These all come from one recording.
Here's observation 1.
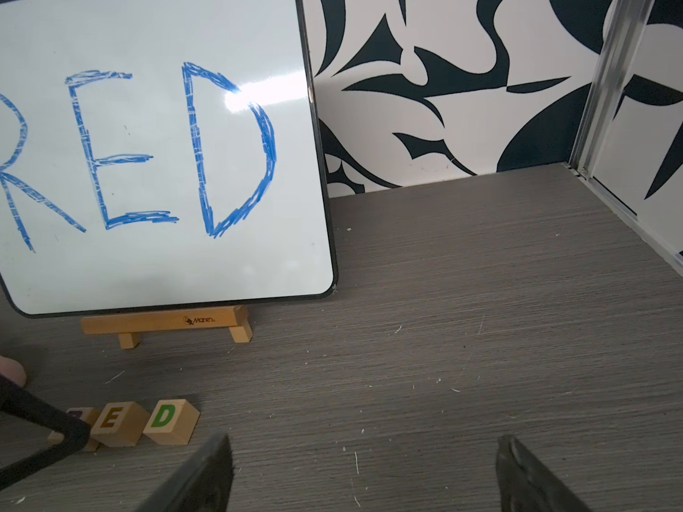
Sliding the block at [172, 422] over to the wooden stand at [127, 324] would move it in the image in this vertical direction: up.
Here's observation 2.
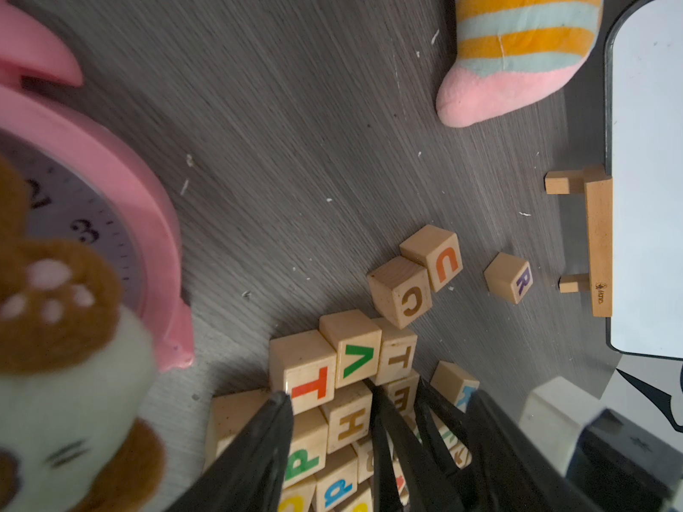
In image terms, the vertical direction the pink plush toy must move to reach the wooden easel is down.
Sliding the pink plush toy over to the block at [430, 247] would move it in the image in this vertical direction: down.
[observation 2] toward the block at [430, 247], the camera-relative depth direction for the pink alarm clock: farther
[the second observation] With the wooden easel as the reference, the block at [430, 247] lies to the left in the picture.
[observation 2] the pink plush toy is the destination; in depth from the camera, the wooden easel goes closer
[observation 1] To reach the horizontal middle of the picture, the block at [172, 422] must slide right.
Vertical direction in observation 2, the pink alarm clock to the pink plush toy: up.
